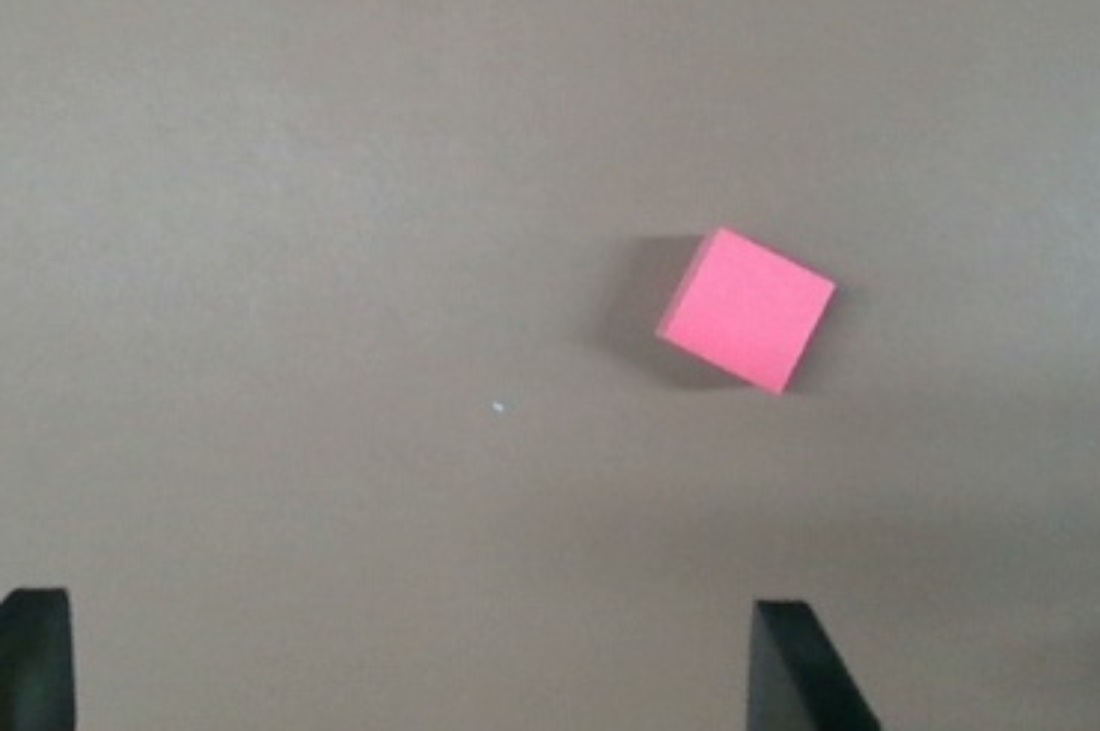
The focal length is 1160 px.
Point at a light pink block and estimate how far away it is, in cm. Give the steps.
Pixel: (750, 307)
Endpoints: (686, 279), (808, 340)
Size in pixels = sqrt((808 - 686)**2 + (340 - 279)**2) = 136 px
True size ~ 6.4 cm
Distance = focal length * true size / size in pixels = 1160 * 6.4 / 136 = 54.6 cm
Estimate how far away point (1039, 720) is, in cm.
58.3
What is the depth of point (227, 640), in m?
0.605
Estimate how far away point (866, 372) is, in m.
0.595
